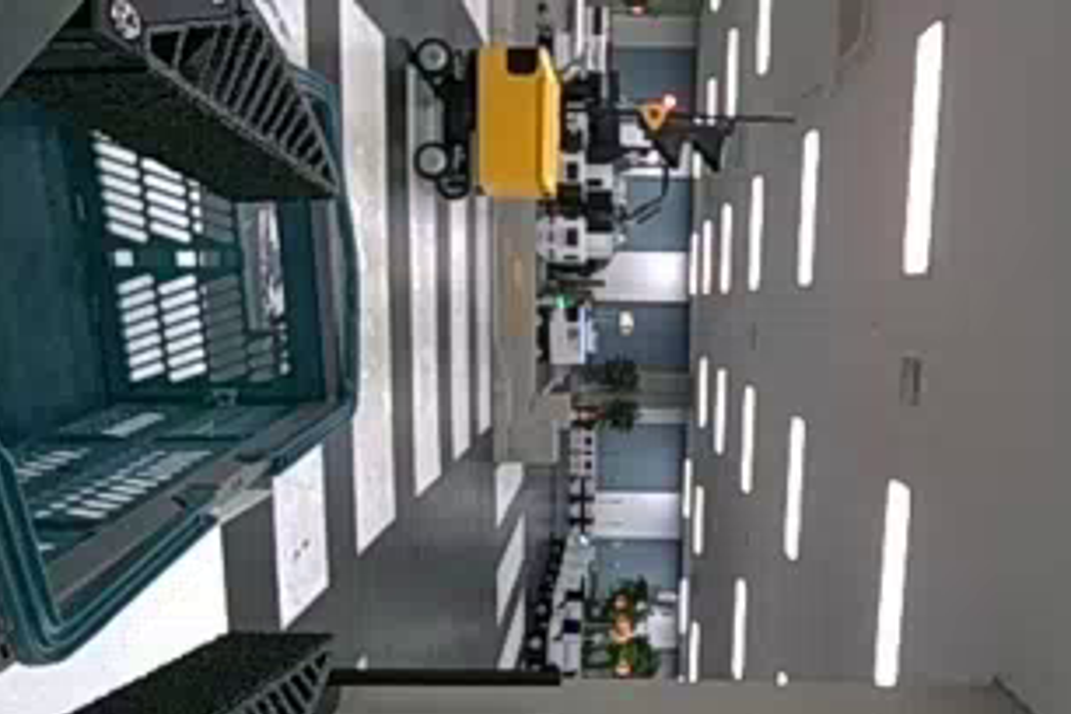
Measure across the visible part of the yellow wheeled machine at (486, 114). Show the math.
Actual span ≈ 73.1 cm
Edge pixels: (483, 195), (489, 48)
Span in the image = √((489 − 483)² + (195 − 48)²) = 147 px
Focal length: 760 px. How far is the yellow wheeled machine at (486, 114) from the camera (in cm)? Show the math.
Distance from the camera = focal length × actual span ÷ span in the image = 760 × 73.1 ÷ 147 = 377.9 cm
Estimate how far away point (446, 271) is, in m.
4.655
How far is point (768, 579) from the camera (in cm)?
764.2
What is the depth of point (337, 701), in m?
2.870
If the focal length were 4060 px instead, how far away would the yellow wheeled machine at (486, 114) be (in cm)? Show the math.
Distance from the camera = focal length × actual span ÷ span in the image = 4060 × 73.1 ÷ 147 = 2019.0 cm
